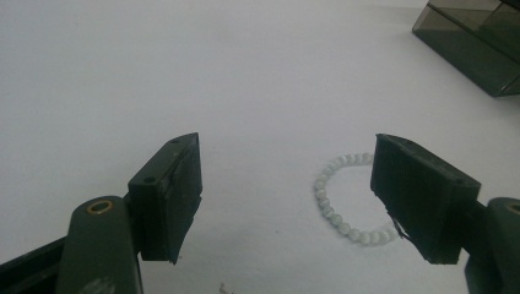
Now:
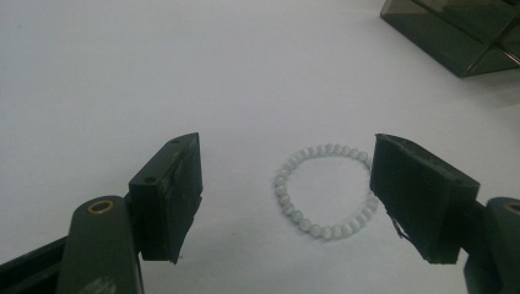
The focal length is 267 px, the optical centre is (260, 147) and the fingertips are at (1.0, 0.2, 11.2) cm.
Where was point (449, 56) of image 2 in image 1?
[483, 75]
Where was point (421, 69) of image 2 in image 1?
[453, 86]
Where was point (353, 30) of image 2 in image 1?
[386, 43]
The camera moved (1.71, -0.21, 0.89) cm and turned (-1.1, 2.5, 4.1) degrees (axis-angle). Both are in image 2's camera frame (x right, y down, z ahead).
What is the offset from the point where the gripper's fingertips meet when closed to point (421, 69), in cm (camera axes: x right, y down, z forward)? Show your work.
In image 1: (453, 86)
Lens distortion: small, but there's too little parallax to triangulate reliably
Depth by eye ≈ 26.8 cm
Right of the camera ≈ 16.3 cm
Down from the camera ≈ -7.9 cm
From the fingertips = (right, down, depth) - fingertips = (16.3, -7.9, 26.8) - (1.0, 0.2, 11.2) = (15.3, -8.1, 15.6) cm
Is that point where the fingertips would close? no
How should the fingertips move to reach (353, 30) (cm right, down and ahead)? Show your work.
In image 1: (386, 43)
Lens distortion: small, but there's too little parallax to triangulate reliably
Depth by eye ≈ 30.4 cm
Right of the camera ≈ 10.7 cm
Down from the camera ≈ -13.5 cm
From the fingertips = (right, down, depth) - fingertips = (10.7, -13.5, 30.4) - (1.0, 0.2, 11.2) = (9.7, -13.7, 19.2) cm
Is that point where the fingertips would close? no
